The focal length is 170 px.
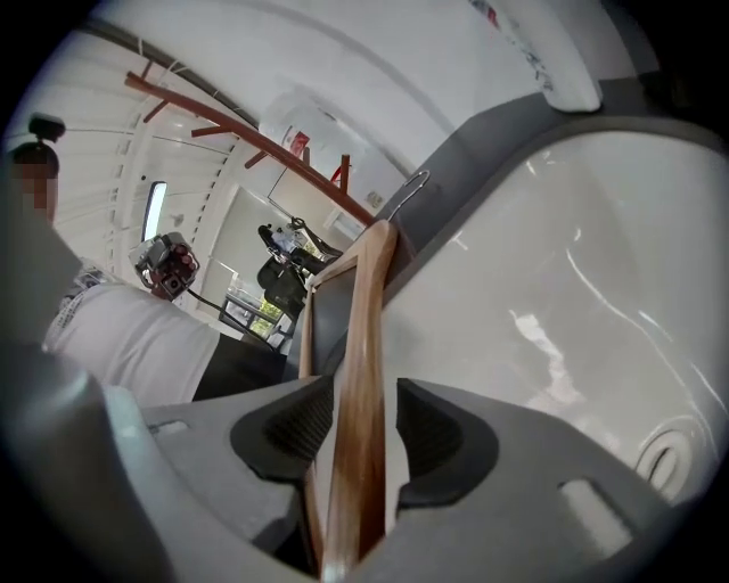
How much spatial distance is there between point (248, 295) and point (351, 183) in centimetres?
416.8

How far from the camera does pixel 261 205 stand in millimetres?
2757

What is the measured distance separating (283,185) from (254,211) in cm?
103.5

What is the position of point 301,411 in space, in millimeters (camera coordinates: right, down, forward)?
(-32, 59, 72)

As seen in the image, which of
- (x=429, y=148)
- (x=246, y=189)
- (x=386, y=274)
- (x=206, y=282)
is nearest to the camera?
(x=386, y=274)

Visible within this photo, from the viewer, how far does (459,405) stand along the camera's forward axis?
2.46 inches

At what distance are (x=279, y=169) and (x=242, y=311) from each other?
3499 mm

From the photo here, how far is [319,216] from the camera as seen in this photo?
2.49 metres

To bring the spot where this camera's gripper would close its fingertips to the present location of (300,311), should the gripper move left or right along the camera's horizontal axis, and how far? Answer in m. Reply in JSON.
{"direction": "left", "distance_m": 0.667}

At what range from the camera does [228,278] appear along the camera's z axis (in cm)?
338.7

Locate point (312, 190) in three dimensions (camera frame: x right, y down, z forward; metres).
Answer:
(-0.807, -1.533, 2.302)

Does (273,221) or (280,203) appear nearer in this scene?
(280,203)

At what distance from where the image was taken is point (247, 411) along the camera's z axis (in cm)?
5.5

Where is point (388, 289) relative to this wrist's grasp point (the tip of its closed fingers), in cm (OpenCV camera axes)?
(2.3, -5.5, 1.1)

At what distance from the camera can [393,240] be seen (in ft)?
0.46

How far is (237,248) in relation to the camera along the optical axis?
3092 mm

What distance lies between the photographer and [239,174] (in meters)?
2.36

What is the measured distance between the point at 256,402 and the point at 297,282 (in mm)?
1765

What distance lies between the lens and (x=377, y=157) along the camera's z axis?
556 millimetres

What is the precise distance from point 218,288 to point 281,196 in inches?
116.53

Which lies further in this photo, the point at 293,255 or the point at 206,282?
the point at 206,282

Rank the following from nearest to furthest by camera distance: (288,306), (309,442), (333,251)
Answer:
(309,442) < (288,306) < (333,251)

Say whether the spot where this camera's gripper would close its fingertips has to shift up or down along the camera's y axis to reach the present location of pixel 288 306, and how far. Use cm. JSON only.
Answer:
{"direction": "down", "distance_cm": 8.8}

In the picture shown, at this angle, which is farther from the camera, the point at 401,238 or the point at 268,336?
the point at 268,336

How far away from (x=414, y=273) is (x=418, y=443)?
0.10 meters

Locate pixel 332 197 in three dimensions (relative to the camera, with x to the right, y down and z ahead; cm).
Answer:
(-8.0, -22.3, 36.9)

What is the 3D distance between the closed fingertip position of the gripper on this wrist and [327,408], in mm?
28
